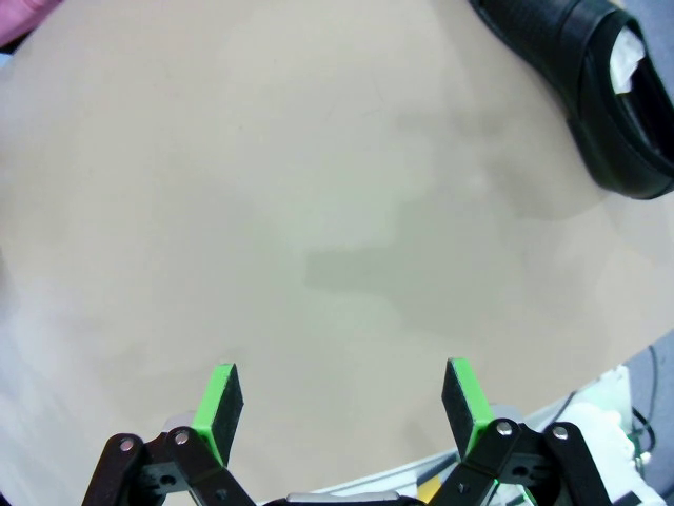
What's the range from the camera to the point at x=424, y=466, in m? Roughly is fine. Leave out the unit.
Answer:
0.48
Is the separation between the point at x=319, y=322 and the camera under 0.2 metres?
Answer:
No
Say the depth of the point at x=72, y=363. Use m. Roughly is fine. Leave out the unit.
Answer:
0.35
Is it the point at x=326, y=338 or the point at x=229, y=488 that's farther from the camera?
Answer:
point at x=326, y=338
How far are the point at x=488, y=280 and the point at x=72, y=363 from each other, in m? Roughly is fine. Leave out the unit.
Answer:
0.43
What's the distance from my viewpoint to the point at x=488, y=280, in m? Roughly is fine. Leave out the unit.
Answer:
0.29
Find the real distance, not the image one, between the point at x=667, y=237 and the point at x=326, y=338. Use m. Roughly is fine. Leave out the unit.
Answer:
0.34
How much distance separates the camera from the point at x=667, y=237, in m? Roughly is fine. Leave out the unit.
Answer:
0.27
